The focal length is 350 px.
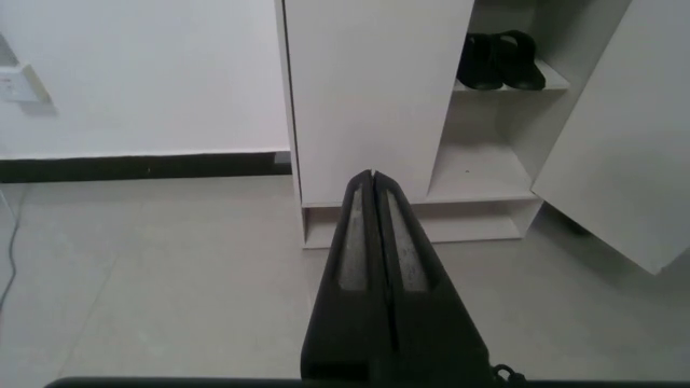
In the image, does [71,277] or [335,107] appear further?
[71,277]

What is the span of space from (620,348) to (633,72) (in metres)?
0.458

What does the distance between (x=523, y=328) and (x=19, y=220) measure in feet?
3.463

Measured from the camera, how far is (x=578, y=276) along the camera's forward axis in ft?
2.312

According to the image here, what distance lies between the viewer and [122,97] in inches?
28.42

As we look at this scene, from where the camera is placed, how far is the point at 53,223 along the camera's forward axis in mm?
767

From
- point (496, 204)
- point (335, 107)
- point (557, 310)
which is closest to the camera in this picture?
point (335, 107)

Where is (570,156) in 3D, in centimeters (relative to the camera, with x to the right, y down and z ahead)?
(37.3, -6.7, 57.6)

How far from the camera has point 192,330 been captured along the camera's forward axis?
1.982 ft

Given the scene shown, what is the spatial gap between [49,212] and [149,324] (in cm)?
41.0

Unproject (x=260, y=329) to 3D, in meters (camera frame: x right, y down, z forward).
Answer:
(-0.144, 0.227, 0.608)

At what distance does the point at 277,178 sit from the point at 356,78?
0.454 m

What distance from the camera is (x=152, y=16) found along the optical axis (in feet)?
2.048

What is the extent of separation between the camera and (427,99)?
501mm

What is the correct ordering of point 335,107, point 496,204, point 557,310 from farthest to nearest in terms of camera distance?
point 496,204 > point 557,310 > point 335,107

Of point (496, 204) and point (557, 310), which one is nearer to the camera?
point (557, 310)

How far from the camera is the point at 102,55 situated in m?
0.663

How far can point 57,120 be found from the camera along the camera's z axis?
744 mm

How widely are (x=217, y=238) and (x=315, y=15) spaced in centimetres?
50.6

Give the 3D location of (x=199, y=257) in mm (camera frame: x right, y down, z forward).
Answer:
(-289, 119, 711)

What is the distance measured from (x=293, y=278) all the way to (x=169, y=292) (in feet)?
0.752

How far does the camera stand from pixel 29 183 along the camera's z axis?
2.751 feet

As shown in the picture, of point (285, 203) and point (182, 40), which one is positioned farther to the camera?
point (285, 203)
